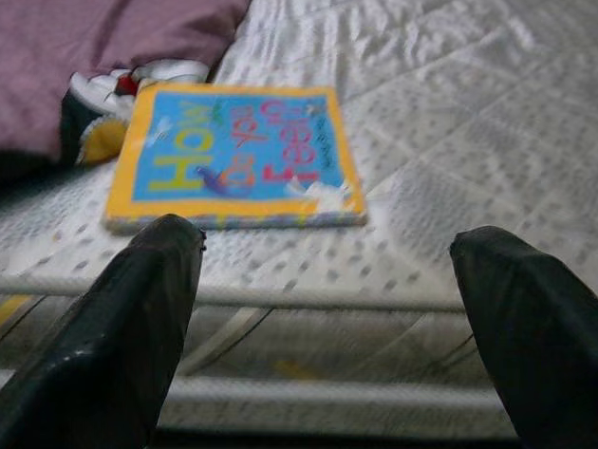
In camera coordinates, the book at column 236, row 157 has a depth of 0.319 meters.
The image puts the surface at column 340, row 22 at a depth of 0.531 meters.
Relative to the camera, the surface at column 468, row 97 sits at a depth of 0.408 meters.
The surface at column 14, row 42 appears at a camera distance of 0.317 meters.
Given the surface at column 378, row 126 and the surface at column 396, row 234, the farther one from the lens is the surface at column 378, row 126.
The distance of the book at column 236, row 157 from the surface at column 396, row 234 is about 0.142 meters.
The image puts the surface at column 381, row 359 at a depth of 0.252 meters.
